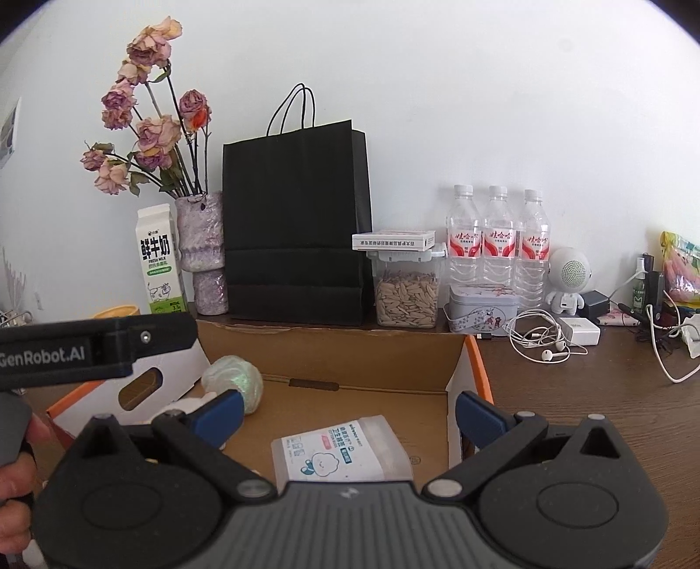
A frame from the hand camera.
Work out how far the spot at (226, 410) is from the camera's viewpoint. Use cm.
10.9 cm
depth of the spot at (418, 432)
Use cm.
27.8 cm
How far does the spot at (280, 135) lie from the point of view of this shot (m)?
0.479 m
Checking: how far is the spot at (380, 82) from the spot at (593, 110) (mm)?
424 mm
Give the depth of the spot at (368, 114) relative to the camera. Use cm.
52.0 cm
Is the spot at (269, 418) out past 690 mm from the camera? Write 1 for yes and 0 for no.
0
